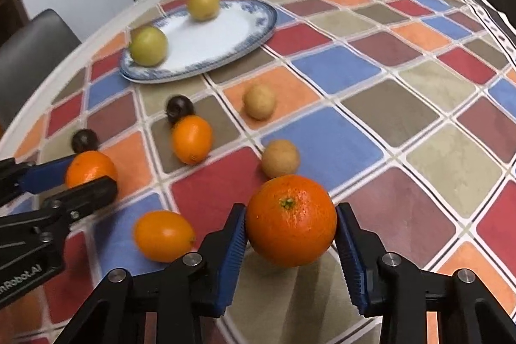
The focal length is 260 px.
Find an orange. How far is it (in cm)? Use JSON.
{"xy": [290, 219], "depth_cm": 9.6}
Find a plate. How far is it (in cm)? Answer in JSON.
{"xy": [201, 47], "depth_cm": 28.6}
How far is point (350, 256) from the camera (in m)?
0.083
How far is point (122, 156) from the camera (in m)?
0.190
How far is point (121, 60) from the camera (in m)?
0.277
